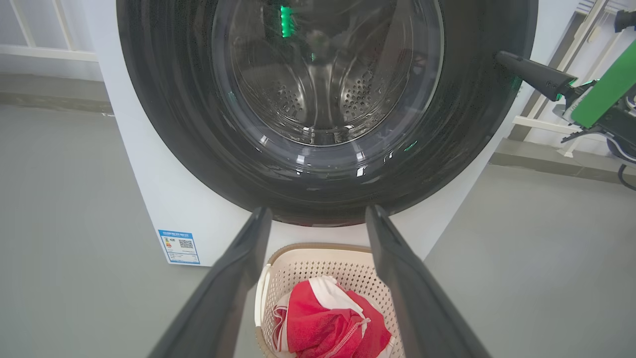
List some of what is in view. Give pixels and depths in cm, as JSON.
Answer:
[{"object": "washing machine door", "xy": [164, 125], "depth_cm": 33.3}, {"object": "small blue label", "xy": [179, 246], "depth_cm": 54.0}, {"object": "perforated steel drum", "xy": [323, 94], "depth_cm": 38.8}]

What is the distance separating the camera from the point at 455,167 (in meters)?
0.38

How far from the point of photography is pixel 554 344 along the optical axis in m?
0.58

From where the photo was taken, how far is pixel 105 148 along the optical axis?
3.163ft

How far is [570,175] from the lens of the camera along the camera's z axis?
1493 mm

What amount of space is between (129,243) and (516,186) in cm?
168.6

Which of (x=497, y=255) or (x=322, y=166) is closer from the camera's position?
(x=322, y=166)

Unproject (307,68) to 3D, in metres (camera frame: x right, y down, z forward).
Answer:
(-0.018, -0.190, 0.364)

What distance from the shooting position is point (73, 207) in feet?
2.30

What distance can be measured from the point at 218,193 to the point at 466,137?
15.79 inches

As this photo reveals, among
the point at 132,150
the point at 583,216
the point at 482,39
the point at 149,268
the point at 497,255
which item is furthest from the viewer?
the point at 583,216

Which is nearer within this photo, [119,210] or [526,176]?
[119,210]

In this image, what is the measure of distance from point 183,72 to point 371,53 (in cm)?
26.0

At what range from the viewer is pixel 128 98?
34.0cm

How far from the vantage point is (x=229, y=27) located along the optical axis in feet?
1.03

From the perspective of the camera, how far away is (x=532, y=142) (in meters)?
1.67

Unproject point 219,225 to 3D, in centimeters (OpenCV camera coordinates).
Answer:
(-20.8, 6.7, 50.2)

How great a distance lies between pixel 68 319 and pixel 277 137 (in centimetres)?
57.3
